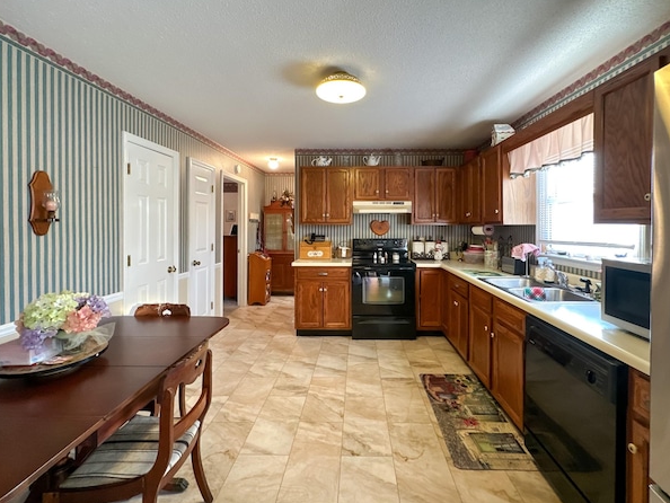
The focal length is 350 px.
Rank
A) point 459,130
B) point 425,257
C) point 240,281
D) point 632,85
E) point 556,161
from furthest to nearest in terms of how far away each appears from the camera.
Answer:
1. point 240,281
2. point 425,257
3. point 459,130
4. point 556,161
5. point 632,85

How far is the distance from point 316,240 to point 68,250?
2.77m

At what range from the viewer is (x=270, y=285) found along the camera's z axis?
622 cm

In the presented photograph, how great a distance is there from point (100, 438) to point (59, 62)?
2.23 metres

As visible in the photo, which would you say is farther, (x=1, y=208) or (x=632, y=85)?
(x=1, y=208)

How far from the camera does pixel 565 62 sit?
225cm

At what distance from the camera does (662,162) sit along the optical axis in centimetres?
89

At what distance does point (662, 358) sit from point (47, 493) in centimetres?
190

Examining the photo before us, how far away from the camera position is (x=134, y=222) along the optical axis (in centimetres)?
298

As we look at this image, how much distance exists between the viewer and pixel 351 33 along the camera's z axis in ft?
6.29

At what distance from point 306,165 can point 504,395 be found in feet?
11.6

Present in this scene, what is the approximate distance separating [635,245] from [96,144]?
3.69 meters

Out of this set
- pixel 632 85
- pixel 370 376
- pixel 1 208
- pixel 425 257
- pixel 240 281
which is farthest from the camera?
pixel 240 281

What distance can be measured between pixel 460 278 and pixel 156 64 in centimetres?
303

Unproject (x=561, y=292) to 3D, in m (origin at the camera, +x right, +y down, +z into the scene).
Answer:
(1.57, 0.29, 2.39)

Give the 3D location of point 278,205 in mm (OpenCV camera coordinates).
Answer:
(-1082, -867, 6611)

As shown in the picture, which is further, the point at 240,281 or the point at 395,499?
the point at 240,281

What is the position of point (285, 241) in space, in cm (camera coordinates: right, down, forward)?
(-95, -18, 671)

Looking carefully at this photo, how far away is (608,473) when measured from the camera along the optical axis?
4.23 feet

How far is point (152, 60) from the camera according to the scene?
7.37 ft

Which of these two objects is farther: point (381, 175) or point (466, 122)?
point (381, 175)

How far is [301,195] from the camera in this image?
176 inches

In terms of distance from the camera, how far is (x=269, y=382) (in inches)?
114
